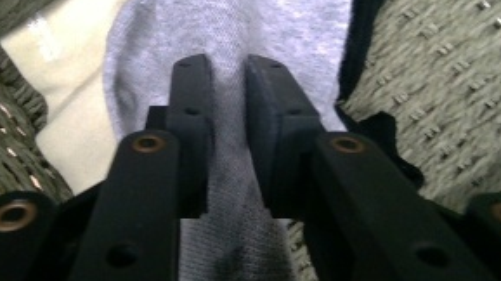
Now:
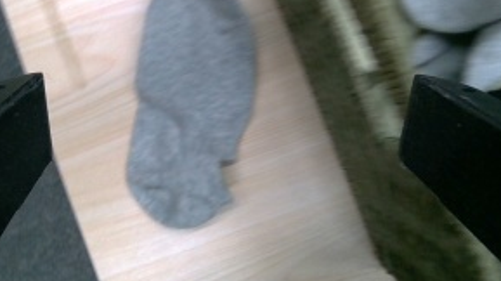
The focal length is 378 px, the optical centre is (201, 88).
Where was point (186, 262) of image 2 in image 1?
out of view
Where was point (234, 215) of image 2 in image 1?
out of view
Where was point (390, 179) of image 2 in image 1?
out of view
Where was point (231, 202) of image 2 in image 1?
out of view
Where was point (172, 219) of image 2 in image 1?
out of view
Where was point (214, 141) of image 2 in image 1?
out of view
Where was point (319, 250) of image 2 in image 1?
out of view
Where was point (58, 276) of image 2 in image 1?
out of view
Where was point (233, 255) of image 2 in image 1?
out of view
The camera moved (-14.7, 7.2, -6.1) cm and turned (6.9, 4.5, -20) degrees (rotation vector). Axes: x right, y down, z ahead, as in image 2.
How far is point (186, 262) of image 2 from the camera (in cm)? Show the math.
Match in image 1: out of view, so can't triangulate
Estimated depth ≈ 23.9 cm
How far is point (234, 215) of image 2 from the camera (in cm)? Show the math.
Match in image 1: out of view, so can't triangulate
Estimated depth ≈ 23.8 cm
